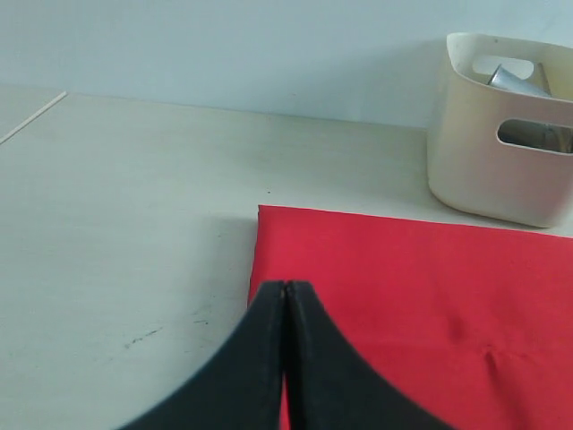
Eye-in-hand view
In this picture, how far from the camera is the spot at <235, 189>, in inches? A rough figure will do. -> ~20 inches.
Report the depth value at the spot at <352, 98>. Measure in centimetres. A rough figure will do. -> ~66 centimetres.
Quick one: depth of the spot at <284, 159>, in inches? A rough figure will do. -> ~22 inches.
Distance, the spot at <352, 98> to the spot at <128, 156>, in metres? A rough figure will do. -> ~0.33 metres.
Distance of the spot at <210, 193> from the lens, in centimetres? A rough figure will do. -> ~49 centimetres.
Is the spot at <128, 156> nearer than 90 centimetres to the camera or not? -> Yes.
